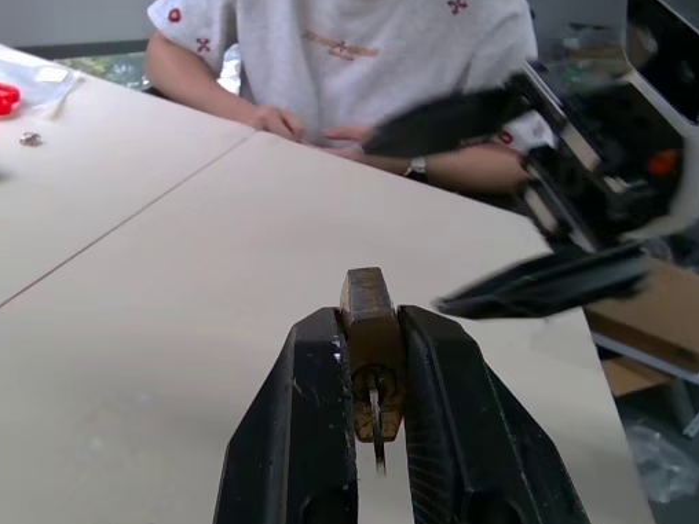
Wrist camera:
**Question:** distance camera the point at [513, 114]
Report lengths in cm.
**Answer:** 21.6 centimetres

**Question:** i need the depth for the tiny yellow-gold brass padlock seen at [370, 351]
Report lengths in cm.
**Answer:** 9.0 centimetres

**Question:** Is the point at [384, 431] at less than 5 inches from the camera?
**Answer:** Yes

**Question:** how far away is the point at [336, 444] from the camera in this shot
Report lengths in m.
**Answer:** 0.062 metres

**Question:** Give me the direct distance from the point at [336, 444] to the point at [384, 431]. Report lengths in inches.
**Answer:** 1.3 inches

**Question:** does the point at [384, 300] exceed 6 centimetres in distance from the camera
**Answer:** Yes

